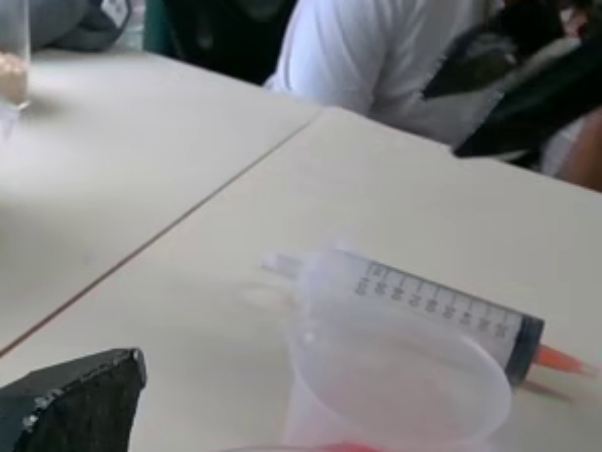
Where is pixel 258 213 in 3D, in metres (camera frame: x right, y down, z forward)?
(-0.028, -0.008, 0.534)

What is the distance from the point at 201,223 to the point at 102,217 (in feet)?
0.196

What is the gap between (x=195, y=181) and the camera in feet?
1.849

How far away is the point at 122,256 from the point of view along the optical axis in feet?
1.500

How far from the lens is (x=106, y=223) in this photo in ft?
1.599

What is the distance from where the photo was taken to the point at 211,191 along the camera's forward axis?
0.551m

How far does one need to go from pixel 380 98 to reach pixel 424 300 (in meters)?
0.624

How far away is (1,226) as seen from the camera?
0.463m

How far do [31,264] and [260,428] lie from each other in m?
0.168

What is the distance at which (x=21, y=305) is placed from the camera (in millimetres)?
402

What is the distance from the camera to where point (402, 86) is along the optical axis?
99.9 centimetres

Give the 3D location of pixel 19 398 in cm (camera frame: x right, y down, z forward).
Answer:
(-2.7, 1.6, 7.6)

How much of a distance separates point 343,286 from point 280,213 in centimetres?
9.8

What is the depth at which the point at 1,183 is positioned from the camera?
50.7 cm

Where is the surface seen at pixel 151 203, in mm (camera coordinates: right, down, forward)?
(-95, -14, 519)

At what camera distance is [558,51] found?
334 millimetres

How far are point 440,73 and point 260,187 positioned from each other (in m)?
0.210

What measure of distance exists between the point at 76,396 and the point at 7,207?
16.97 inches
